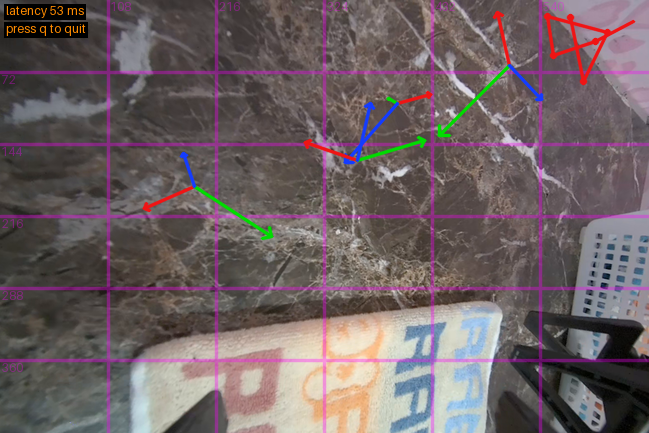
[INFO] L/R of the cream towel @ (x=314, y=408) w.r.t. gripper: left
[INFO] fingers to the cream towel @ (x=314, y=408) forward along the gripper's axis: 4 centimetres
